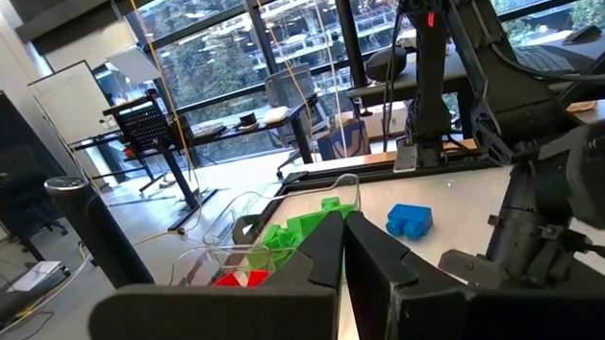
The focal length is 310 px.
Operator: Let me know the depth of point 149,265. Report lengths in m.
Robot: 2.385 m.
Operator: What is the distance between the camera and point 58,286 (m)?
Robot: 2.532 m.
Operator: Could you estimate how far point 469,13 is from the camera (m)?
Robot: 0.349 m.
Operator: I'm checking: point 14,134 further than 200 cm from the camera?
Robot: Yes.
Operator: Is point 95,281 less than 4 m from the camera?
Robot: Yes.
